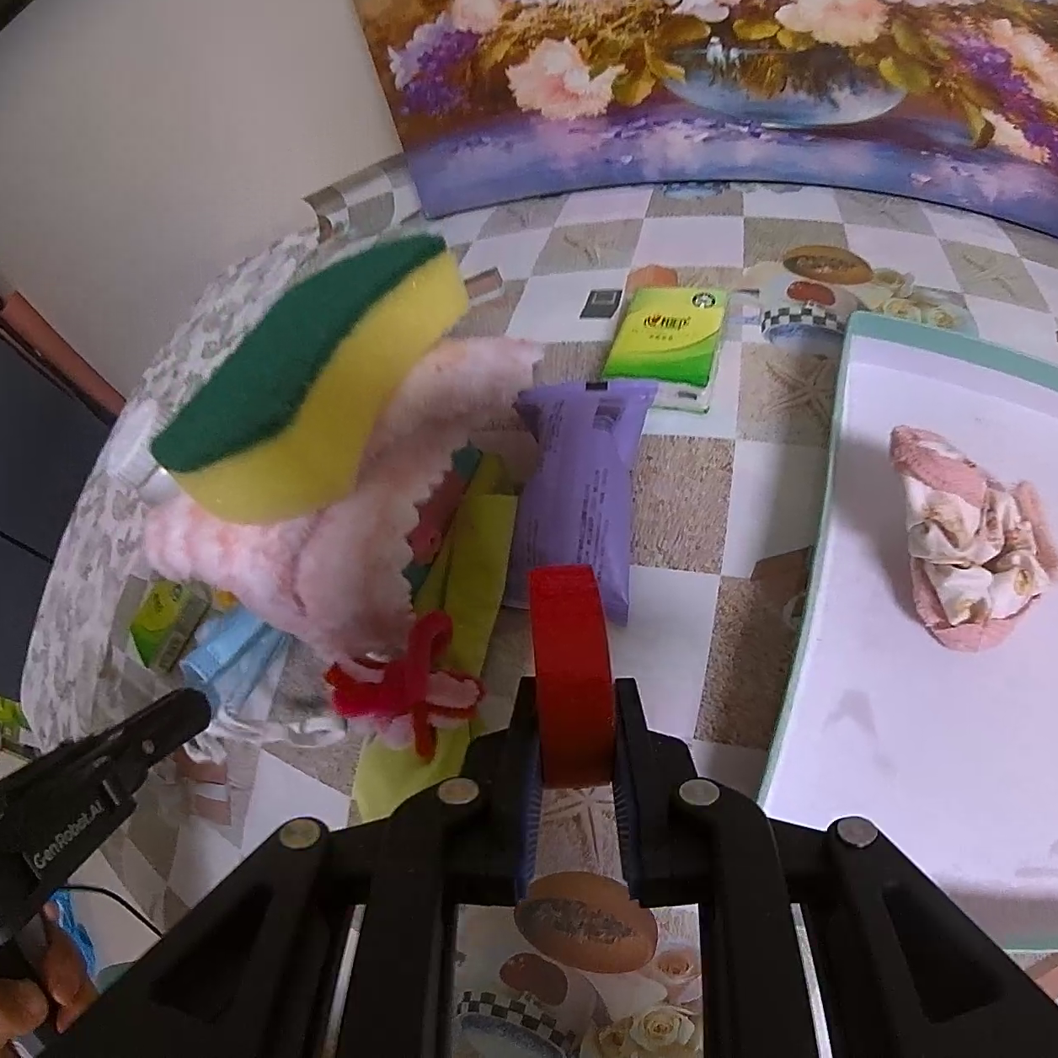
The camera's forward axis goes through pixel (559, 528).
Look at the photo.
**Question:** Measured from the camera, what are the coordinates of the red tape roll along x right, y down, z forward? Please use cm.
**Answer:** (0.2, 3.1, 10.0)

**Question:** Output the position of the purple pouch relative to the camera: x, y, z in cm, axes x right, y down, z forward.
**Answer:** (0.1, -1.5, 19.1)

